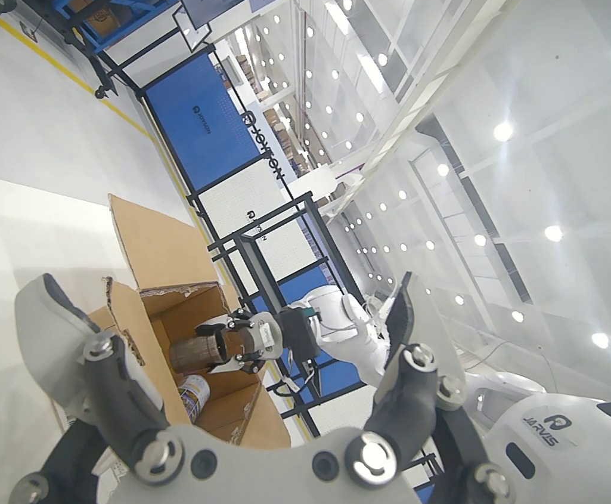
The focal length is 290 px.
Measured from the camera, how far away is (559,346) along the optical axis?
4.731 m

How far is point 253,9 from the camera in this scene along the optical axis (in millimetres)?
3177

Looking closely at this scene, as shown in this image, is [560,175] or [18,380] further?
[560,175]

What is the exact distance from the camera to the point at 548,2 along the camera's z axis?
10.600 feet

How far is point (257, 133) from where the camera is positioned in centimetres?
341.2

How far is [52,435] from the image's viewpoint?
0.874ft

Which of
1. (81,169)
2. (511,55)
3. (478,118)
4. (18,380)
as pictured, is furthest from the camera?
(478,118)

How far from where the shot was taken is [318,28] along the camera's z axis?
4.772 metres

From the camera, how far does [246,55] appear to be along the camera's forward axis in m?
4.605

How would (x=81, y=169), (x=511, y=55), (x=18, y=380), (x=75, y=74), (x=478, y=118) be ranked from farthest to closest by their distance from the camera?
1. (x=478, y=118)
2. (x=511, y=55)
3. (x=75, y=74)
4. (x=81, y=169)
5. (x=18, y=380)

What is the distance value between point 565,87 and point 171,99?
4.687 metres

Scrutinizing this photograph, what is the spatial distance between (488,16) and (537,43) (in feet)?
2.140

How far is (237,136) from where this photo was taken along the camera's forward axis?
133.54 inches

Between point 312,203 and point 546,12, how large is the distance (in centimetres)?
425.9

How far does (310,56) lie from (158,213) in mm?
6060

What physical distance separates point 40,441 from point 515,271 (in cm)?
613.5

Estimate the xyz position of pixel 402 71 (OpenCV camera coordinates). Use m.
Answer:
(1.491, -2.775, 4.601)

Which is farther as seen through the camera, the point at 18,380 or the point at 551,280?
the point at 551,280

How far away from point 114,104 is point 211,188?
1.301 m

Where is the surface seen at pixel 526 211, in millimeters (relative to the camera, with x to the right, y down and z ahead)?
(3195, -587, 4453)

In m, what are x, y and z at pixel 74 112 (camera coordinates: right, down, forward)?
(-1.624, -1.002, 1.798)

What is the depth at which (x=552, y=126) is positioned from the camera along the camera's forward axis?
3.757 m

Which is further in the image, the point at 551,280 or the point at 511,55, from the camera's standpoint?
the point at 551,280
